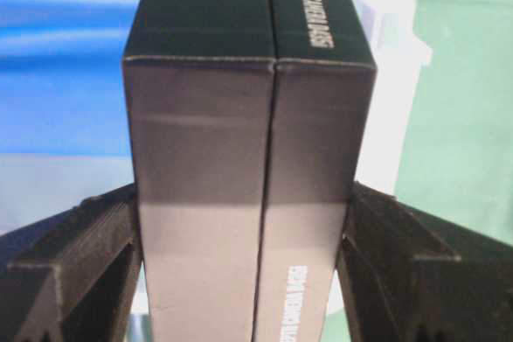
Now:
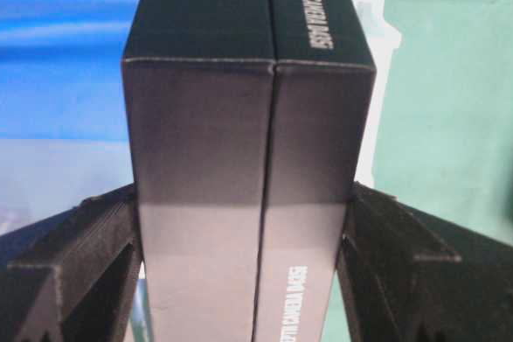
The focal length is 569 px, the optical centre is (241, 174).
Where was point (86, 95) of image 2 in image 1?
[83, 107]
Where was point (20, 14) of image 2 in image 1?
[11, 20]
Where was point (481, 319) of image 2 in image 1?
on the gripper
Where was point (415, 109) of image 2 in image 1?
[431, 120]
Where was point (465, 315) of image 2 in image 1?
on the gripper
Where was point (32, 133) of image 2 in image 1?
[25, 146]
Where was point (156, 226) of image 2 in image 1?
moved
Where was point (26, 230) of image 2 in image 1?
on the gripper
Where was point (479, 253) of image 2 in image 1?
on the gripper
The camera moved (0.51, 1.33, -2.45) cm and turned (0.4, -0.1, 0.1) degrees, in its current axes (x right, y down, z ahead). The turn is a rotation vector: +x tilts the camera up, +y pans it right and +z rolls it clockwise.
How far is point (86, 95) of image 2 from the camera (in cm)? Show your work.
Same point in image 1: (83, 107)
Lens distortion: small
With the camera's turn undone = (83, 107) rotated by (-0.4, 0.1, -0.1) degrees = (84, 111)
Parallax in y = 111 - 95 = 16 px
Pixels from centre = 111 - 174 = -63 px
Depth = (focal length * move down - pixels from centre * move ahead) / parallax = (569 * 1.33 - (-63) * (-2.45)) / 16 = (756.77 - 154.35) / 16 = 602.42 / 16 = 37.7 cm
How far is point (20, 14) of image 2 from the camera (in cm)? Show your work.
Same point in image 1: (11, 20)
Lens distortion: small
With the camera's turn undone = (11, 20) rotated by (-0.4, 0.1, -0.1) degrees = (12, 25)
Parallax in y = 25 - 14 = 11 px
Pixels from centre = 25 - 174 = -149 px
Depth = (focal length * move down - pixels from centre * move ahead) / parallax = (569 * 1.33 - (-149) * (-2.45)) / 11 = (756.77 - 365.05) / 11 = 391.72 / 11 = 35.6 cm
